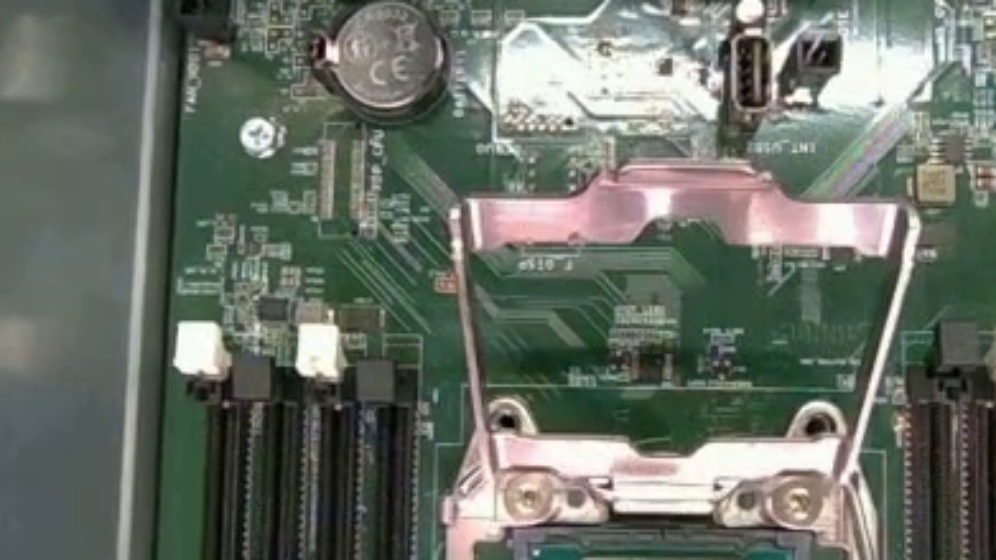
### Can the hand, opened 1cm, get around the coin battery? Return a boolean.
false

